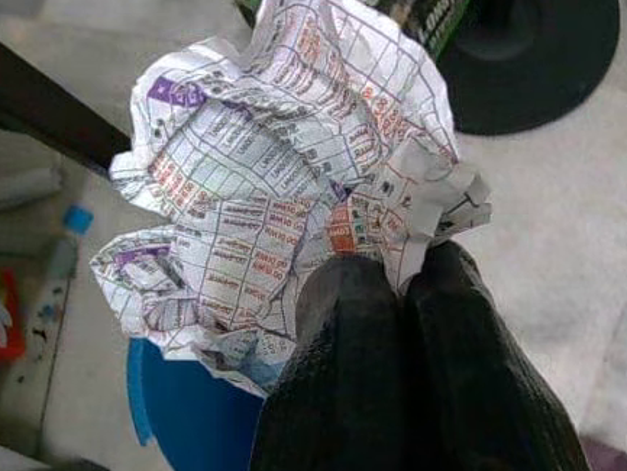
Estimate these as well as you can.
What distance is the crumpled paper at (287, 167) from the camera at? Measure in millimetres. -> 116 mm.
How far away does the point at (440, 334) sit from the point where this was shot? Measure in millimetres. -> 66 mm.
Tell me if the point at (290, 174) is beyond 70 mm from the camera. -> Yep.
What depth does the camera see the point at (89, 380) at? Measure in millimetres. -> 728 mm.
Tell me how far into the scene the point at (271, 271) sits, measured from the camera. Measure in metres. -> 0.122 m.
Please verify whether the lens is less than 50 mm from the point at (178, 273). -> Nope.
